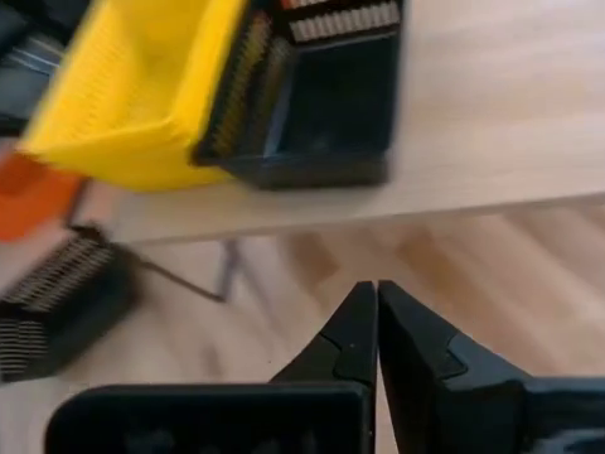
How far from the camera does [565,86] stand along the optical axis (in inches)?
8.66

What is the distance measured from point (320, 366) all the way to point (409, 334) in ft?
0.065

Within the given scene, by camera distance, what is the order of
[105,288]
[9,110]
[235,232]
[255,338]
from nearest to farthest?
[235,232]
[255,338]
[105,288]
[9,110]

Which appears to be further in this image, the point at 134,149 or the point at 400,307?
the point at 134,149

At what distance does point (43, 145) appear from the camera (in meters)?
0.263

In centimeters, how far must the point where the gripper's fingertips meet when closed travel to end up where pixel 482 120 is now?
17.1

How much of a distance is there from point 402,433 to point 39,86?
1.013m

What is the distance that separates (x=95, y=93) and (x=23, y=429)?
1.244 ft

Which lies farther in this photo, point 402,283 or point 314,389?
point 402,283

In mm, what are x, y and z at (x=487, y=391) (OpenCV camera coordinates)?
(20, 18, 43)

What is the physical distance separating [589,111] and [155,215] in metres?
0.283

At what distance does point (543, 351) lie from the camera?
0.292 meters

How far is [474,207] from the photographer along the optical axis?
0.692ft

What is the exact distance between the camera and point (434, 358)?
6.3cm

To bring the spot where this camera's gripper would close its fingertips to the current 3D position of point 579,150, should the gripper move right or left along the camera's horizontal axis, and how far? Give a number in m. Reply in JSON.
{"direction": "right", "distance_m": 0.124}

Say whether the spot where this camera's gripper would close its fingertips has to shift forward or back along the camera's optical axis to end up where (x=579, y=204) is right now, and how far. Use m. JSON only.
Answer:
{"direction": "forward", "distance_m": 0.087}

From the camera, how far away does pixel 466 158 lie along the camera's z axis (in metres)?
0.225

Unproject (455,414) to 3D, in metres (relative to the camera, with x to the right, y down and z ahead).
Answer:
(0.020, 0.024, 0.051)

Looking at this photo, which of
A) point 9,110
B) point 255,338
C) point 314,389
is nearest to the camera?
point 314,389

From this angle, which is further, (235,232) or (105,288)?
(105,288)

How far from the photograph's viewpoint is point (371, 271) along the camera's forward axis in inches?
14.95

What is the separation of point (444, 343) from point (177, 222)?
25.2 centimetres

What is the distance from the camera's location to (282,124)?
0.294 meters

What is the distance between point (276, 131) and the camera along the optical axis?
28.9 centimetres

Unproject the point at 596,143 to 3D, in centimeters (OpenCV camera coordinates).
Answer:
(15.3, -4.4, 19.8)

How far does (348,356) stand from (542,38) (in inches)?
10.49

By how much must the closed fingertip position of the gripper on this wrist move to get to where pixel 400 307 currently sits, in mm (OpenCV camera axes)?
(0, -1, -23)
